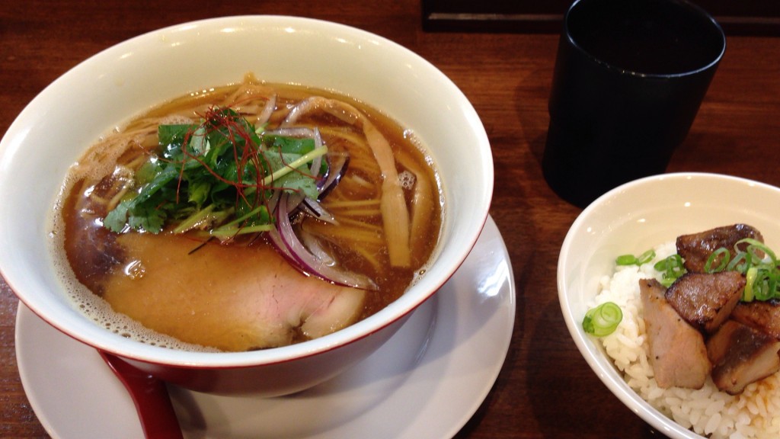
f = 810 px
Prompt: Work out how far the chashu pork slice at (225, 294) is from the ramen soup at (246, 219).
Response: 0.032 m

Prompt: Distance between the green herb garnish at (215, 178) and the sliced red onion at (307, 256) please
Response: 0.048 m

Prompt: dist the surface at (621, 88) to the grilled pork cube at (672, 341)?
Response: 0.117 m

